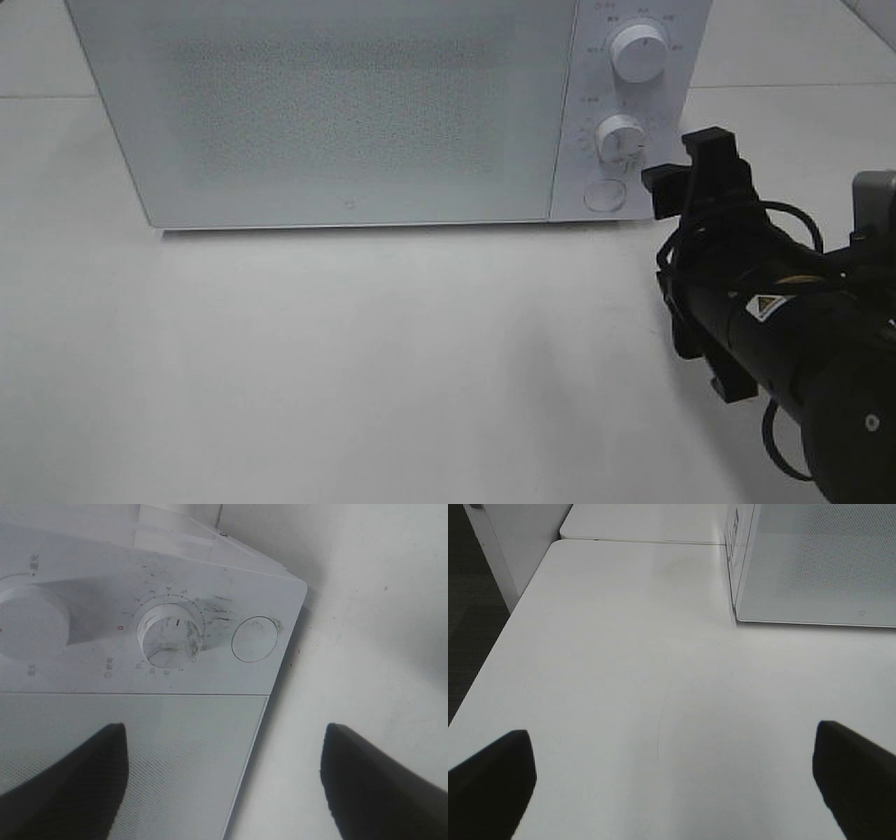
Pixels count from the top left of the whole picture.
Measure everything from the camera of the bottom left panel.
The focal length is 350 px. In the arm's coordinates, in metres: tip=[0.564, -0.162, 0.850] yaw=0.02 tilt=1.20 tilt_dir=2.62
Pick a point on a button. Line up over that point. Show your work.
Button: pixel (256, 638)
Spot straight below the gripper: (440, 738)
Gap right in the picture ≈ -0.096 m
Gap up in the picture ≈ 0.063 m
Picture right, in the arm's axes = (cos(yaw), sin(yaw)) = (cos(0.02), sin(0.02)) = (1.000, 0.020)
Picture up, in the arm's axes = (-sin(yaw), cos(yaw)) = (-0.020, 1.000)
Move = gap right * picture right + gap up * picture up = -0.096 * (1.000, 0.020) + 0.063 * (-0.020, 1.000) = (-0.097, 0.061) m
Goal = tip + move = (0.564, -0.162) + (-0.097, 0.061) = (0.467, -0.101) m
Length of the move = sqrt((-0.097)^2 + 0.061^2) = 0.115 m
Lined up to begin with (within 0.02 m)? 0.115 >= 0.02, so no
